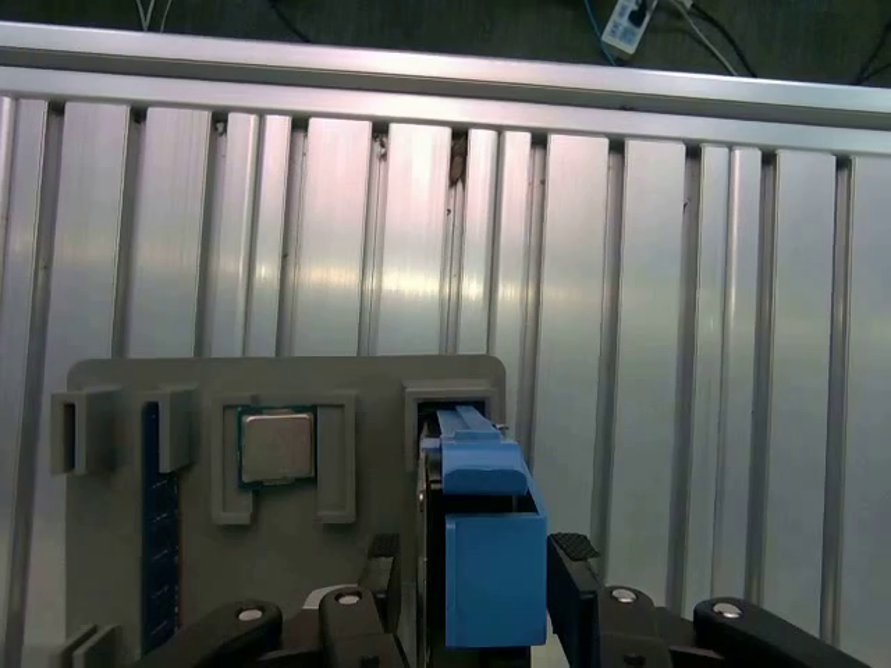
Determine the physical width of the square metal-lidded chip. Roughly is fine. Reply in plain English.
Just about 3 cm.
